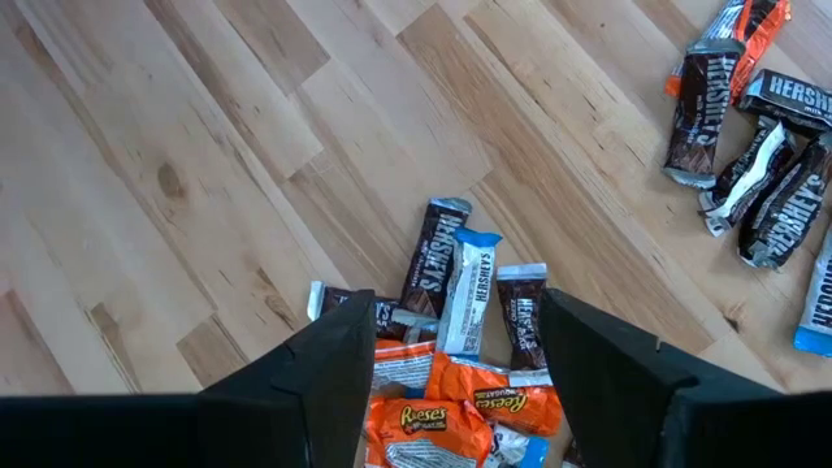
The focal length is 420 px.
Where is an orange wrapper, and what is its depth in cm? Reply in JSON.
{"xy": [524, 407], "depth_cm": 25.8}
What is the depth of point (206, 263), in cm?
31.0
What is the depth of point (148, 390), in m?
0.31
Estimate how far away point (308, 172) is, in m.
0.30
